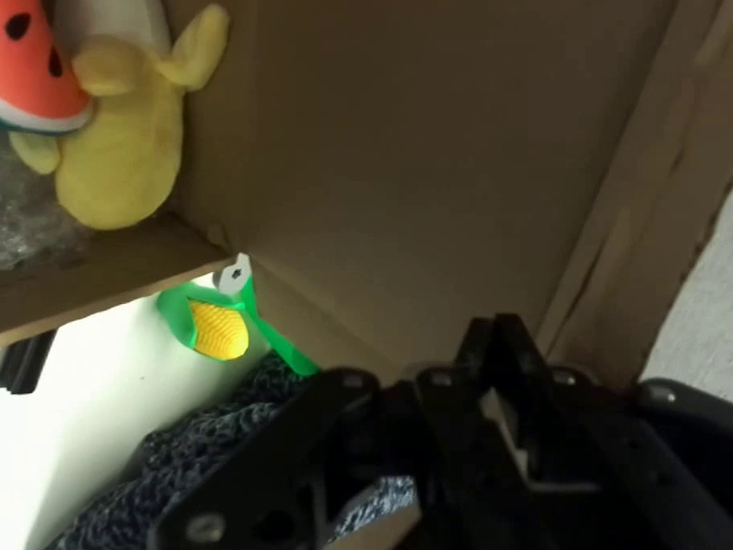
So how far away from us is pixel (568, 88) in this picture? 15.7cm
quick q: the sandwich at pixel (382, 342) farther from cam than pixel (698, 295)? I can't find the sandwich in this picture.
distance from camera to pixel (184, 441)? 47.2cm
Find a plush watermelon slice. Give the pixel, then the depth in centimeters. (3, 59), 20.3cm
